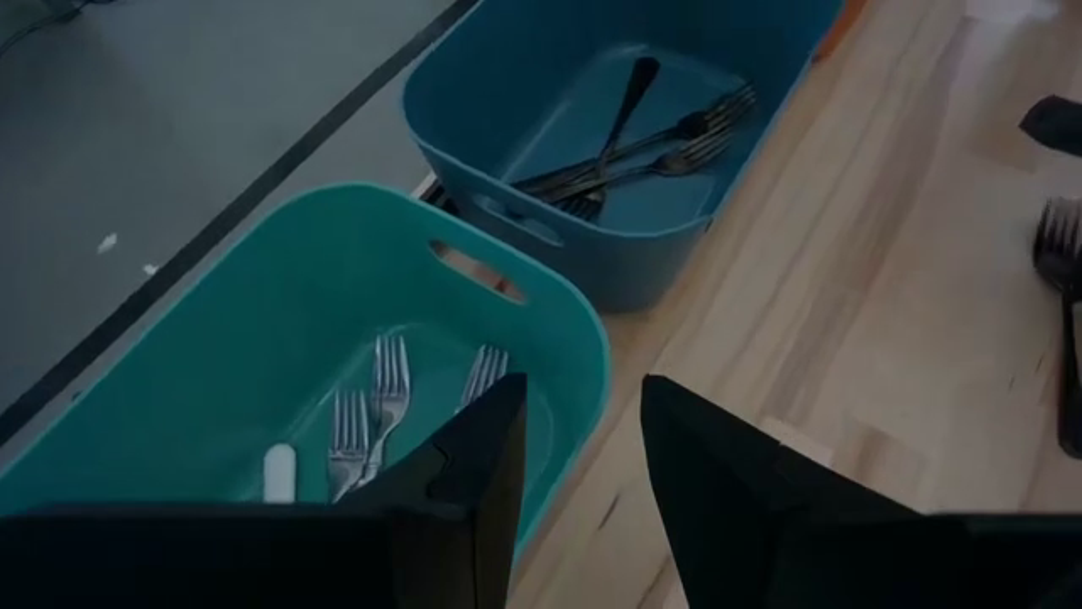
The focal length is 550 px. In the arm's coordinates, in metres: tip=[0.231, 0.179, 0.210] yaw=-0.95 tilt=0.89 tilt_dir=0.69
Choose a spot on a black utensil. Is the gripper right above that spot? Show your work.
Black utensil: at (1057, 264)
Where the gripper would land: (598, 552)
Gap right in the image ≈ 0.307 m
Gap up in the image ≈ 0.168 m
Image right, in the arm's axes = (cos(yaw), sin(yaw)) = (cos(-0.95), sin(-0.95)) = (0.582, -0.813)
Image up, in the arm's axes = (-sin(yaw), cos(yaw)) = (0.813, 0.582)
Move = gap right · image right + gap up · image up = 0.307 · (0.582, -0.813) + 0.168 · (0.813, 0.582) = (0.315, -0.152) m
Goal = tip + move = (0.231, 0.179) + (0.315, -0.152) = (0.546, 0.027) m
Length of the move = √(0.315² + (-0.152)²) = 0.350 m
Lined up (within 0.02 m)? 0.350 ≥ 0.02, so no
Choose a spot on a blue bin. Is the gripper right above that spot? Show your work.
Blue bin: at (513, 93)
Where the gripper would land: (598, 552)
Gap right in the image ≈ -0.046 m
Gap up in the image ≈ 0.293 m
Image right, in the arm's axes = (cos(yaw), sin(yaw)) = (cos(-0.95), sin(-0.95)) = (0.582, -0.813)
Image up, in the arm's axes = (-sin(yaw), cos(yaw)) = (0.813, 0.582)
Move = gap right · image right + gap up · image up = -0.046 · (0.582, -0.813) + 0.293 · (0.813, 0.582) = (0.211, 0.208) m
Goal = tip + move = (0.231, 0.179) + (0.211, 0.208) = (0.442, 0.387) m
Length of the move = √(0.211² + 0.208²) = 0.296 m
Lined up (within 0.02 m)? 0.296 ≥ 0.02, so no
